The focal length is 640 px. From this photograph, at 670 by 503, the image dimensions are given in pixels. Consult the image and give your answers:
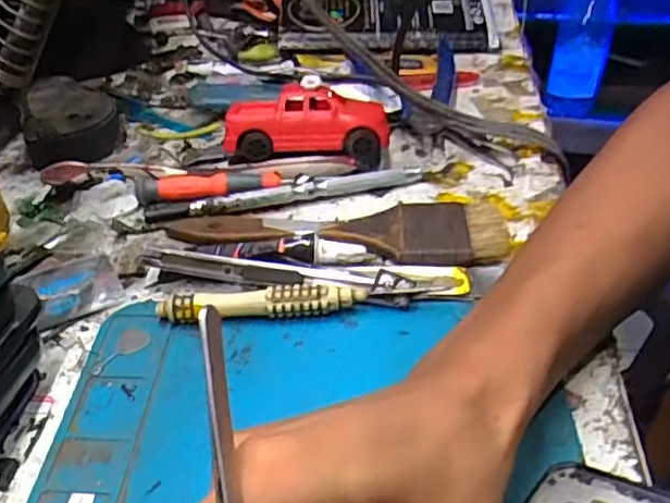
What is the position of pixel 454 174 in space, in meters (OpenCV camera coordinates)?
(0.067, -0.042, 0.382)

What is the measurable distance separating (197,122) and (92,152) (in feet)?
0.247

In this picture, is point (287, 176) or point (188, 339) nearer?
point (188, 339)

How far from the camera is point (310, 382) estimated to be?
264 mm

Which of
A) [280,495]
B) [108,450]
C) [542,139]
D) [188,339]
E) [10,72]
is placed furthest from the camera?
[542,139]

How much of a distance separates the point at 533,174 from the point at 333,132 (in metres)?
0.116

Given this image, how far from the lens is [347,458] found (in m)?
0.156

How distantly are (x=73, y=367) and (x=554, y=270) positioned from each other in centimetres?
20.1

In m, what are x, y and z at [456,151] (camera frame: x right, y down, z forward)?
(0.071, -0.058, 0.401)

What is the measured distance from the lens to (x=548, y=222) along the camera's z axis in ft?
0.909

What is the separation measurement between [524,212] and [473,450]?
0.655 feet

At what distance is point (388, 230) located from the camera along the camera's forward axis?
12.93 inches

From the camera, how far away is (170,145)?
1.400ft

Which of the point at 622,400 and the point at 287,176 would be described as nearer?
the point at 622,400

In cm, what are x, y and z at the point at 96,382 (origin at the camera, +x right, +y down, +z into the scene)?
(-10.3, 5.7, 26.3)

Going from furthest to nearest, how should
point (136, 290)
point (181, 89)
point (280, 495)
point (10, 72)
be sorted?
point (181, 89), point (10, 72), point (136, 290), point (280, 495)

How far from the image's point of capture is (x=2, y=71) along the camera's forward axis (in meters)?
0.358

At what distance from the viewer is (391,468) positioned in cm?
16.0

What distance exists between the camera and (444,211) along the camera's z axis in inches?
13.40

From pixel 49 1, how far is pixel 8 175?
113 mm

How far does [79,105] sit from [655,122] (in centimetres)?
33.9

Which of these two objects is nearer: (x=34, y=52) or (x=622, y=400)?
(x=622, y=400)

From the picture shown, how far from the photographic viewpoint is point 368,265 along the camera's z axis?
312 millimetres
